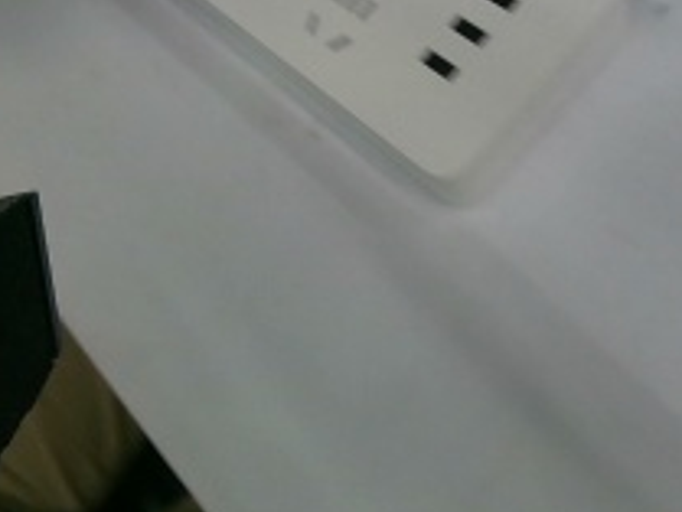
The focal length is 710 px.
**how far away is the point at (637, 66) from the camera in this shot
I need it in cm. Answer in JSON.**
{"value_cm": 22.4}

**Would you say the point at (213, 44) is behind the point at (589, 194), depth-wise, from the camera's view? Answer in JSON.**
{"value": true}

**dist the point at (347, 383) to the point at (500, 363) (cm)? Answer in JSON.**
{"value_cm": 4.9}

